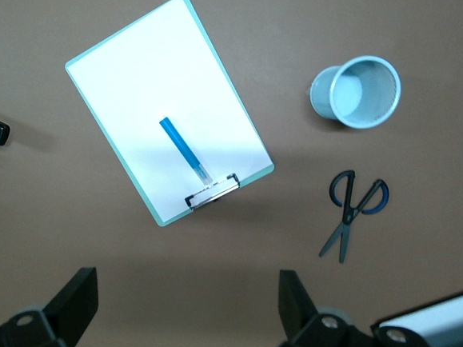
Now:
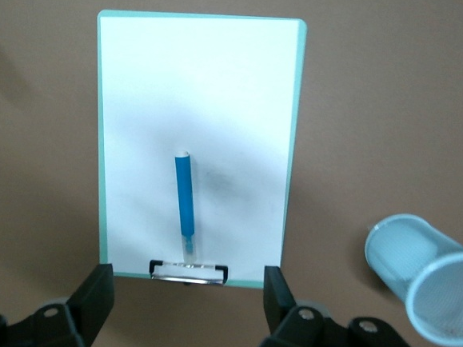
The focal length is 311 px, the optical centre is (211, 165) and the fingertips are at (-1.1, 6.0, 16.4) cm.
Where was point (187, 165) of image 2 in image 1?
[169, 122]
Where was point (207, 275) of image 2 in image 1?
[225, 186]
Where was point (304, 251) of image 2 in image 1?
[275, 132]
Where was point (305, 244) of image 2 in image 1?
[272, 127]
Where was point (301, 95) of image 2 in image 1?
[210, 37]
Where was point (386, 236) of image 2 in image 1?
[321, 90]
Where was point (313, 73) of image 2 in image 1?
[209, 20]
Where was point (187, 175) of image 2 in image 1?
[173, 129]
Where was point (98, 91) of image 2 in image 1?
[92, 112]
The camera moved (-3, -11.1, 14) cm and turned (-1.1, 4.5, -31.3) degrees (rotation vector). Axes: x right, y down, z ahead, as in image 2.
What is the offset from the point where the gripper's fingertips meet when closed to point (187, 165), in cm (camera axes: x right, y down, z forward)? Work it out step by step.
Match in image 1: (169, 122)
Lens distortion: small
Without the rotation = (169, 122) rotated by (1.1, -4.5, 31.3) degrees = (175, 93)
Shift in y = 93 - 165 = -72 px
Pixels from centre = 93 - 165 = -72 px
Depth = (focal length * move down - pixels from centre * move ahead) / shift = (311 * (-11.1) - (-72) * 14) / (-72) = (-3452.1 - (-1008)) / (-72) = -2444.1 / (-72) = 33.9 cm
Right of the camera = (x - centre x) * depth / focal length = (187 - 211) * 33.9 / 311 = -2.6 cm
Down from the camera = (y - centre y) * depth / focal length = (165 - 165) * 33.9 / 311 = 0.0 cm
Offset = (right, down, depth) - fingertips = (-2.6, 0.0, 33.9) - (-1.1, 6.0, 16.4) = (-1.5, -6.0, 17.5) cm
Between the fingers? no
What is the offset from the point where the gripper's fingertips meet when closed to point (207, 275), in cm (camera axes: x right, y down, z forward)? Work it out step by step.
Match in image 1: (225, 186)
Lens distortion: small
Without the rotation = (225, 186) rotated by (1.1, -4.5, 31.3) degrees = (190, 178)
Shift in y = 178 - 275 = -97 px
Pixels from centre = 178 - 165 = 13 px
Depth = (focal length * move down - pixels from centre * move ahead) / shift = (311 * (-11.1) - 13 * 14) / (-97) = (-3452.1 - 182) / (-97) = -3634.1 / (-97) = 37.5 cm
Right of the camera = (x - centre x) * depth / focal length = (207 - 211) * 37.5 / 311 = -0.5 cm
Down from the camera = (y - centre y) * depth / focal length = (275 - 165) * 37.5 / 311 = 13.3 cm
Offset = (right, down, depth) - fingertips = (-0.5, 13.3, 37.5) - (-1.1, 6.0, 16.4) = (0.6, 7.3, 21.1) cm
Between the fingers? no
